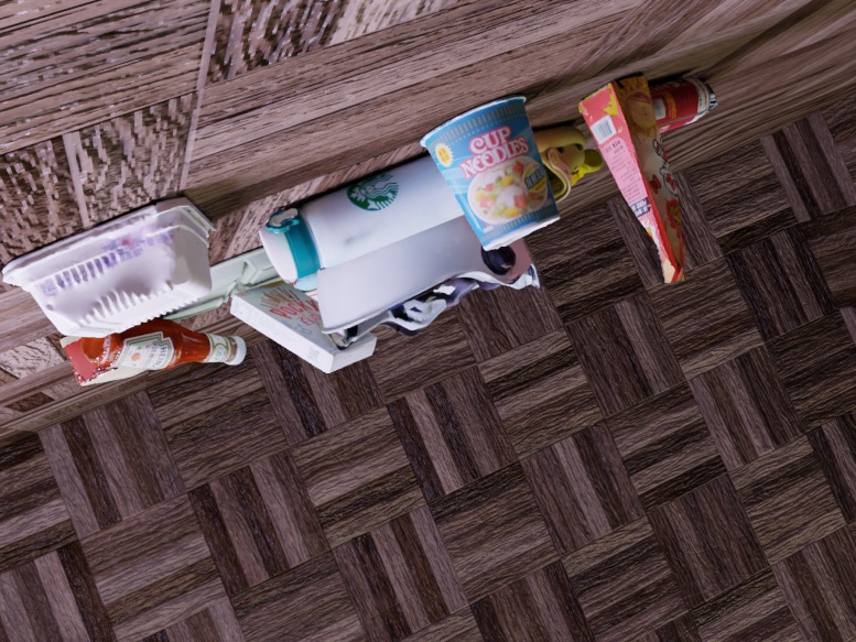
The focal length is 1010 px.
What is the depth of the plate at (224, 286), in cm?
119.2
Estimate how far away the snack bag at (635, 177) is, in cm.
101.0
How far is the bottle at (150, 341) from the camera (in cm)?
113.9
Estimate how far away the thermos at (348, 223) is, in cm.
93.8
